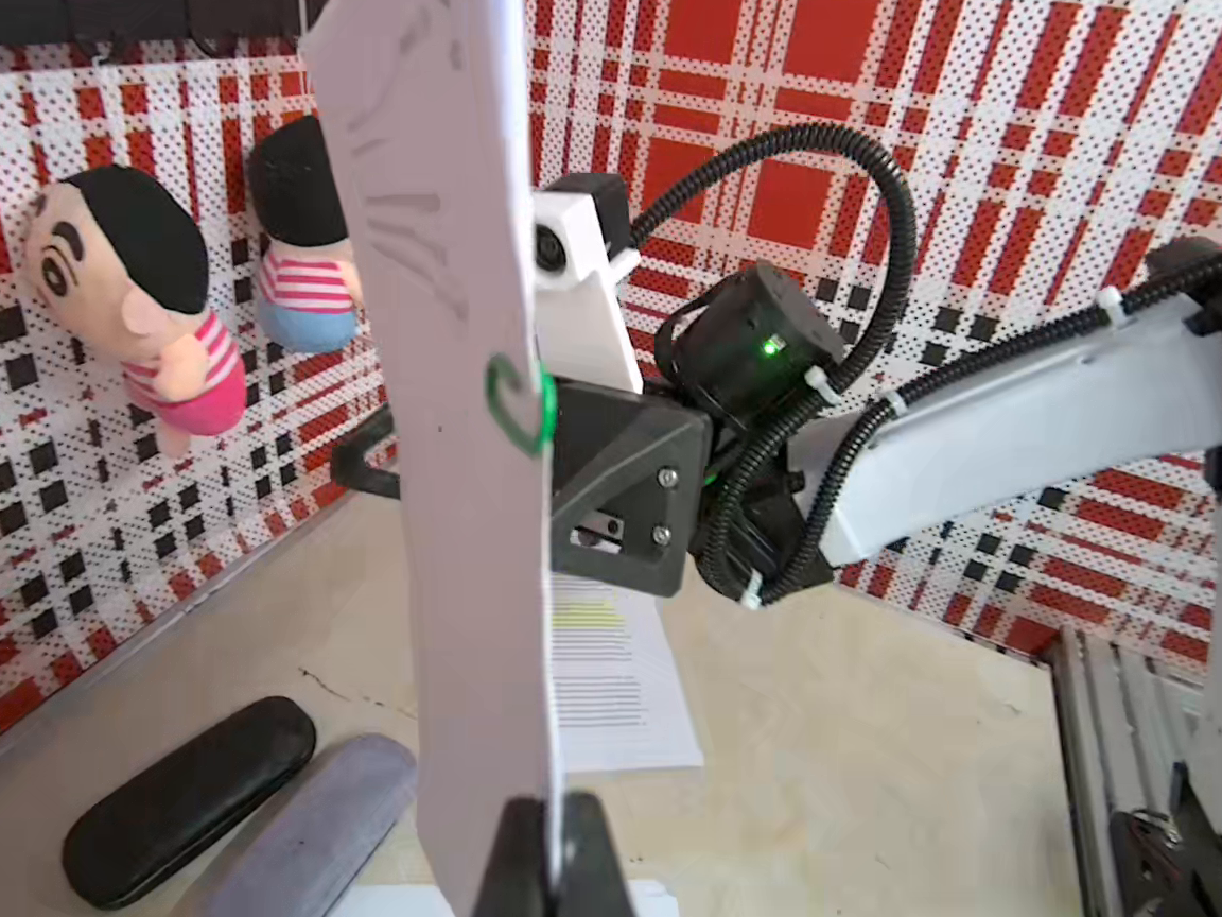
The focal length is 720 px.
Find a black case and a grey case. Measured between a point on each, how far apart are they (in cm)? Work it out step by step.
Black case: pixel (150, 827), depth ≈ 45.2 cm
Grey case: pixel (306, 858), depth ≈ 44.3 cm
Offset in the image plane ≈ 10.3 cm
Depth offset = 45.2 - 44.3 = 0.9 cm
Distance = √(offset in the image plane² + depth offset²) = √(10.3² + 0.9²) = 10.3 cm
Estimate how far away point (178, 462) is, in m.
0.64
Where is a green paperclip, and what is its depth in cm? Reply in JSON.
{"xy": [531, 443], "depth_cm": 8.2}
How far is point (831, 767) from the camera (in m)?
0.57
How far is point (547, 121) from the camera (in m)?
0.77
